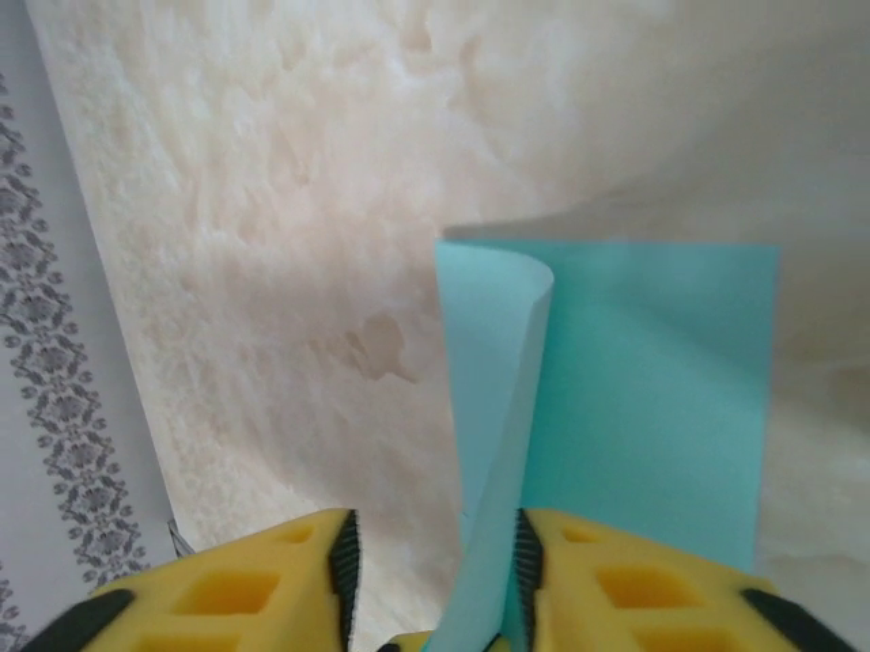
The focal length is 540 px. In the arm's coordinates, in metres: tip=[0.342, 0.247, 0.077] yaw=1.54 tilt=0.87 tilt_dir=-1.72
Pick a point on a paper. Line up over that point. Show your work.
Paper: pixel (650, 376)
Going straight down, the gripper lands at: (634, 413)
Gap right in the image ≈ 0.003 m
Gap up in the image ≈ 0.011 m
Image right, in the arm's axes = (cos(yaw), sin(yaw)) = (cos(1.54), sin(1.54)) = (0.031, 1.000)
Image up, in the arm's axes = (-sin(yaw), cos(yaw)) = (-1.000, 0.031)
Move = gap right × image right + gap up × image up = 0.003 × (0.031, 1.000) + 0.011 × (-1.000, 0.031) = (-0.011, 0.003) m
Goal = tip + move = (0.342, 0.247) + (-0.011, 0.003) = (0.331, 0.250) m
Distance to move = √((-0.011)² + 0.003²) = 0.011 m
Lined up to begin with (within 0.02 m)? 0.011 < 0.02, so yes
